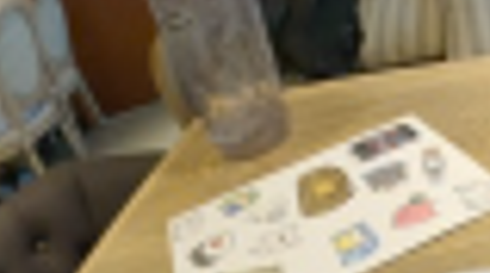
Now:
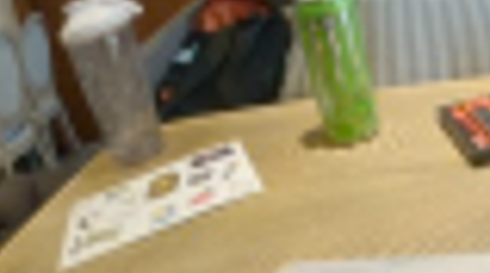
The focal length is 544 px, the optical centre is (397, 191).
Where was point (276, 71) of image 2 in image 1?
[352, 26]
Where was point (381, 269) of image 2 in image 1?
out of view
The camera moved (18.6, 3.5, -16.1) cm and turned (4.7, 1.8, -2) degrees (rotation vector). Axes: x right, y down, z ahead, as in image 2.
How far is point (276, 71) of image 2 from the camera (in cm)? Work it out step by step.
Same point in image 1: (352, 26)
Lens distortion: too large to triangulate
Estimated depth ≈ 137.1 cm
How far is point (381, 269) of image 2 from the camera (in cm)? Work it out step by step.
Same point in image 1: out of view, so can't triangulate
Estimated depth ≈ 35.5 cm
